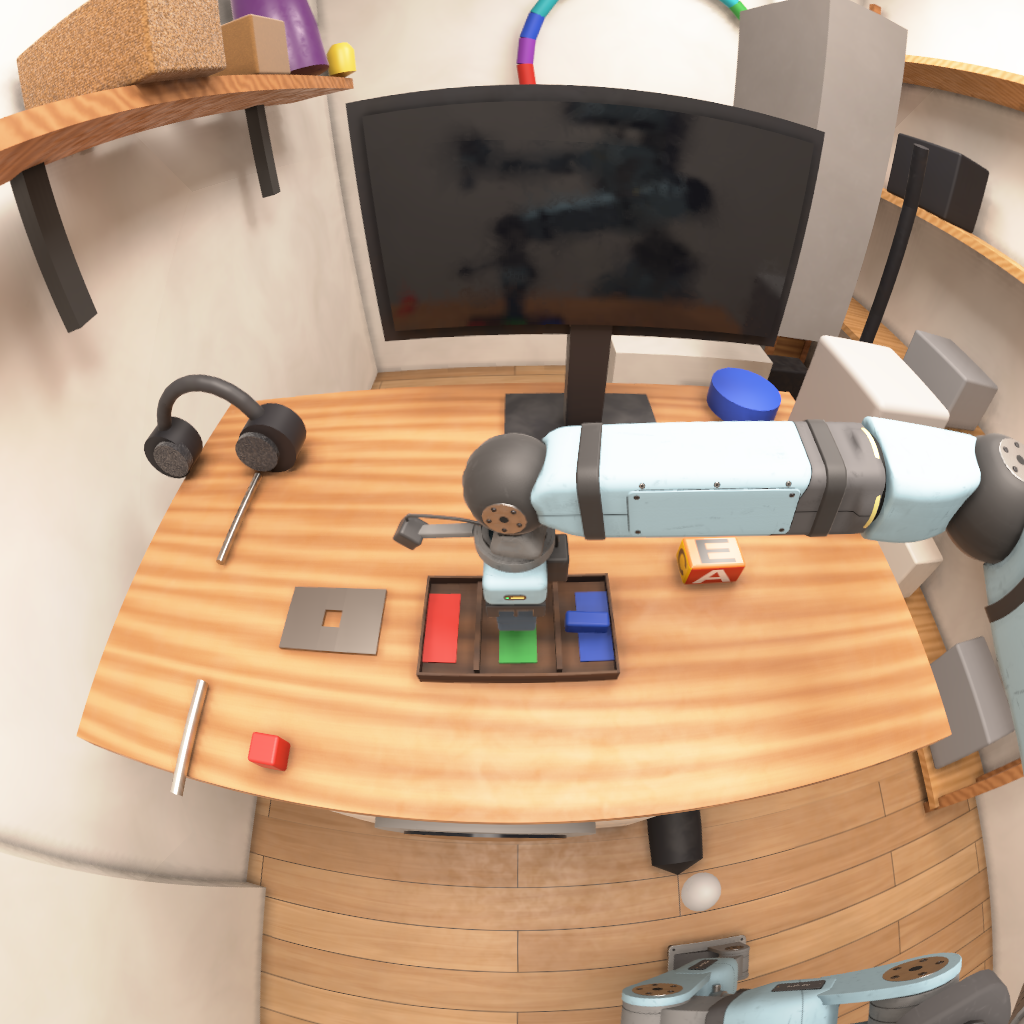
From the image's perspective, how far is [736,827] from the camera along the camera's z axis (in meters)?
1.057

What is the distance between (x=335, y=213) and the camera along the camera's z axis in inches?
69.88

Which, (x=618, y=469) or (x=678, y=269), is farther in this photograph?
(x=678, y=269)

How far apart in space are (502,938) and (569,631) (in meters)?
1.064

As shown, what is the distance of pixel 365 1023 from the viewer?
69.0cm

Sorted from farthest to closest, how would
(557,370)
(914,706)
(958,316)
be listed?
(557,370), (958,316), (914,706)

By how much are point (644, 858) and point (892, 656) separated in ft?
3.132

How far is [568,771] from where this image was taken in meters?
0.432

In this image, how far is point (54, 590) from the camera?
554 millimetres

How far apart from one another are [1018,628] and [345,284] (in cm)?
245.6

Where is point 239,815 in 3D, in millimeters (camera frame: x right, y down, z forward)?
(-792, 882, 1019)

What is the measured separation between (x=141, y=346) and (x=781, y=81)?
1.696 m

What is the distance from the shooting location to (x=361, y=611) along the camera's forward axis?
55.5cm

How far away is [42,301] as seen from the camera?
0.475m

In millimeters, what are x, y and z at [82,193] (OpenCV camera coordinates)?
(-826, -613, 487)

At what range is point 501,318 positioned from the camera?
0.614 m

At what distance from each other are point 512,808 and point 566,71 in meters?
2.396

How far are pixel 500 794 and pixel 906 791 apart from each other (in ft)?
5.300

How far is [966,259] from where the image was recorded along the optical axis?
985mm

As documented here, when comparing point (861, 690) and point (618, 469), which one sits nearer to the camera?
point (618, 469)

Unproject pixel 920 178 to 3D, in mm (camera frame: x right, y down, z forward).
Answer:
(1160, -947, 738)

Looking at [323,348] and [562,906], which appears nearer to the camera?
[562,906]

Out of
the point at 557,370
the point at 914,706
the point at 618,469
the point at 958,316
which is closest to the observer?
the point at 618,469
